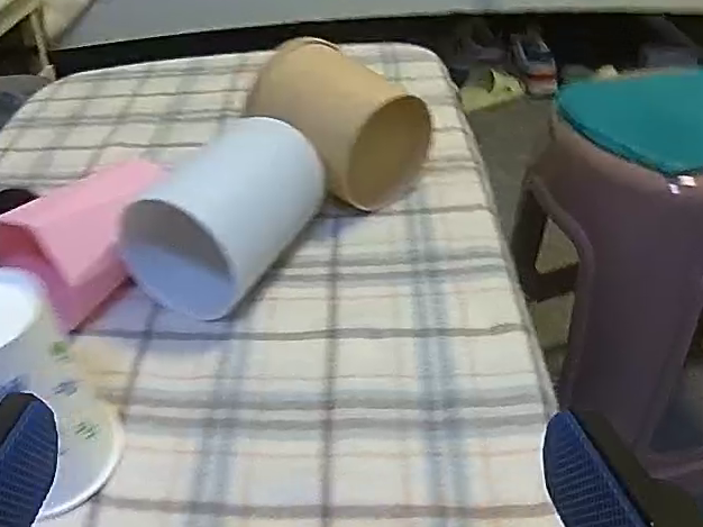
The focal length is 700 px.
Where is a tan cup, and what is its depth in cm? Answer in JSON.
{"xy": [368, 132], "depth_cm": 38.0}
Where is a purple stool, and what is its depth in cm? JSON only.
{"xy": [668, 243], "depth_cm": 50.7}
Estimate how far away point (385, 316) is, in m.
0.331
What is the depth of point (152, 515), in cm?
24.6
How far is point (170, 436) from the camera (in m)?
0.280
